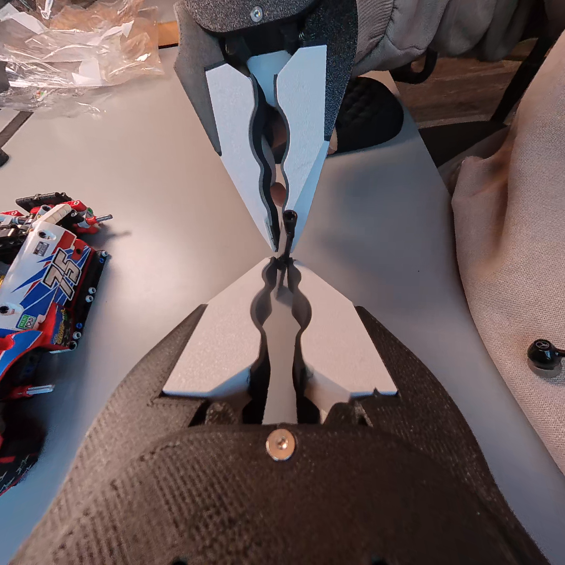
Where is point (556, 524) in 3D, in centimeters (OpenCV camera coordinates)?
(13.2, 11.6, 11.4)

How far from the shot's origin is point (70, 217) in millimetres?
224

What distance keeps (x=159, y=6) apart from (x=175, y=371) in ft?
2.680

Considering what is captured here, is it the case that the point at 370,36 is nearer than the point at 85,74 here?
Yes

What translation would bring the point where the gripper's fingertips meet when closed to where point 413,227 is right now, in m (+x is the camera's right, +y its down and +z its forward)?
(0.114, -0.034, 0.054)

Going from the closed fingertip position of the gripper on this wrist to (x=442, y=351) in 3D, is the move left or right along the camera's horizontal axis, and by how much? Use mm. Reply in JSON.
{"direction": "right", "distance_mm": 105}

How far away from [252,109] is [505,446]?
0.228 m

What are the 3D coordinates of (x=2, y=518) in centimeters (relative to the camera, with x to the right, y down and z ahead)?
(-16.4, 13.8, 13.9)

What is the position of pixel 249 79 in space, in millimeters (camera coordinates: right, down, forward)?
(-17, -104, 122)

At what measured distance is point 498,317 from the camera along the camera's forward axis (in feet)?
0.476

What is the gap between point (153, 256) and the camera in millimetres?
224

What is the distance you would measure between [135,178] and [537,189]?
366 mm

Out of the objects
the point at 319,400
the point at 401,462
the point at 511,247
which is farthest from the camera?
the point at 511,247

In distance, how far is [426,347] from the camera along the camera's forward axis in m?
0.159

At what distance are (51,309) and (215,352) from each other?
184 millimetres

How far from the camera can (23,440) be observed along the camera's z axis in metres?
0.144

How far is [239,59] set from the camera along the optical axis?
0.413 ft

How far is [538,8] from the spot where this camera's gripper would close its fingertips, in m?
0.303

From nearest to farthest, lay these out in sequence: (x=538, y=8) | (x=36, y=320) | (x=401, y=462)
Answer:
1. (x=401, y=462)
2. (x=36, y=320)
3. (x=538, y=8)

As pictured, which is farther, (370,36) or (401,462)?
(370,36)

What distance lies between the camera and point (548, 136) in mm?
141

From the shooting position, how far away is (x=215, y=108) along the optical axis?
0.129m

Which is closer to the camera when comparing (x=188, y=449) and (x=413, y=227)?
(x=188, y=449)

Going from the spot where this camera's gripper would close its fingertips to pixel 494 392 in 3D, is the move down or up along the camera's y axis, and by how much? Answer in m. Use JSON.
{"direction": "down", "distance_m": 0.080}

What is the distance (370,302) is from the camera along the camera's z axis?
178mm

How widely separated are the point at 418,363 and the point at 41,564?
9.0 cm

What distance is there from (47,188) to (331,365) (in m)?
0.406
